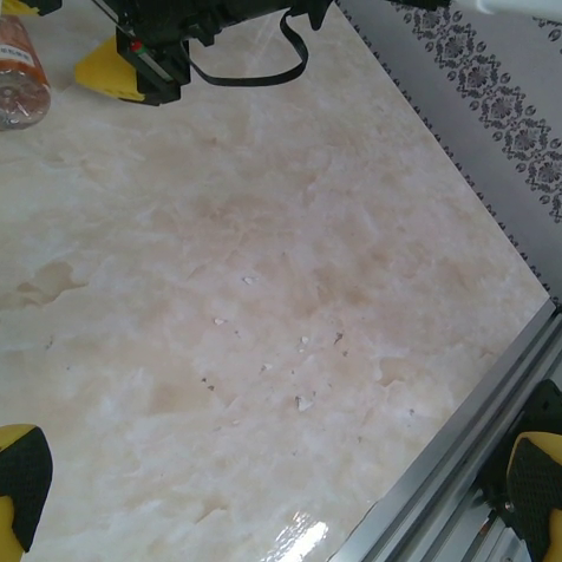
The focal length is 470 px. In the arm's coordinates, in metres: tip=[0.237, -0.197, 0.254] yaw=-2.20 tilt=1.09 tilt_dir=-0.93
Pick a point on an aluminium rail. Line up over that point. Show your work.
Aluminium rail: pixel (472, 420)
Where the gripper would land: (76, 526)
Error right in the image ~ 0.365 m
Error up in the image ~ 0.111 m
Image right, in the arm's axes = (cos(yaw), sin(yaw)) = (cos(-2.20), sin(-2.20)) = (-0.589, -0.808)
Image up, in the arm's axes = (-sin(yaw), cos(yaw)) = (0.808, -0.589)
Move = error right * image right + error up * image up = 0.365 * (-0.589, -0.808) + 0.111 * (0.808, -0.589) = (-0.125, -0.360) m
Target = tip + move = (0.237, -0.197) + (-0.125, -0.360) = (0.112, -0.557) m
Length of the move = sqrt((-0.125)**2 + (-0.360)**2) = 0.381 m
Lined up before moving (within 0.02 m)? 0.381 >= 0.02, so no
